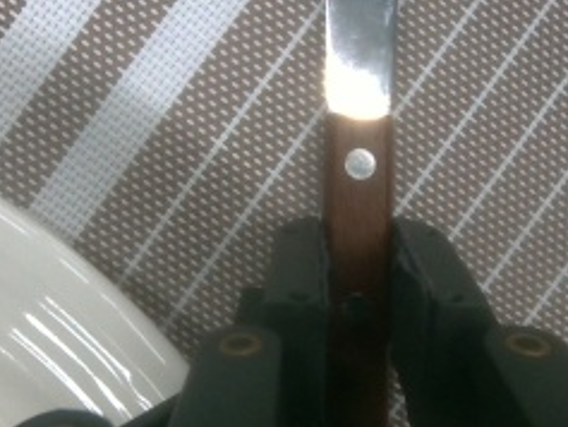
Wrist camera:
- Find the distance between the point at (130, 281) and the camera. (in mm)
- I'd estimate 114 millimetres.
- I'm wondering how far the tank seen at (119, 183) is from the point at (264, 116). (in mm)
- This photo doesn't show any tank.
